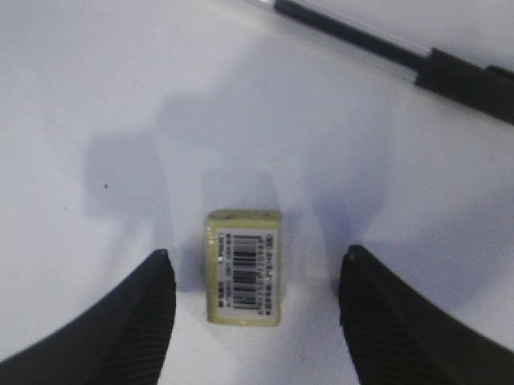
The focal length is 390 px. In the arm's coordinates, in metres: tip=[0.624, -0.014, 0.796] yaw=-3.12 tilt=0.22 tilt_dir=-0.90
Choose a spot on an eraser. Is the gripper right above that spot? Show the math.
Eraser: at (243, 276)
Where the gripper would land: (254, 259)
Error right in the image ≈ -0.003 m
Error up in the image ≈ 0.000 m
Image right, in the arm's axes = (cos(yaw), sin(yaw)) = (cos(-3.12), sin(-3.12)) = (-1.000, -0.022)
Image up, in the arm's axes = (-sin(yaw), cos(yaw)) = (0.022, -1.000)
Move = error right × image right + error up × image up = -0.003 × (-1.000, -0.022) + 0.000 × (0.022, -1.000) = (0.003, 0.000) m
New position = tip + move = (0.624, -0.014) + (0.003, 0.000) = (0.627, -0.014) m
Distance to move = √(0.003² + 0.000²) = 0.003 m
Lined up (within 0.02 m)? 0.003 < 0.02, so yes
